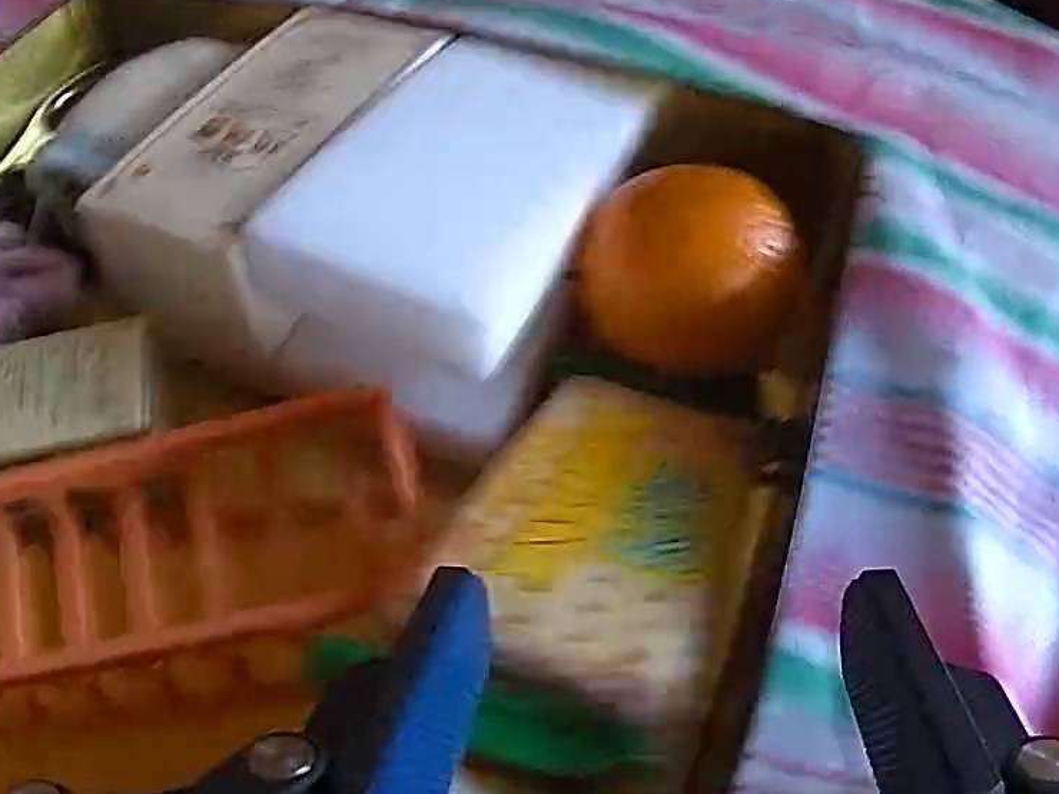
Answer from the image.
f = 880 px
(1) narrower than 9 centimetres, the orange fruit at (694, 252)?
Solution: yes
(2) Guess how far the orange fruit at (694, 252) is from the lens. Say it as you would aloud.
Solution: nineteen centimetres
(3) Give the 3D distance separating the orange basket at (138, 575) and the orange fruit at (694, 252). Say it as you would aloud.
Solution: fourteen centimetres
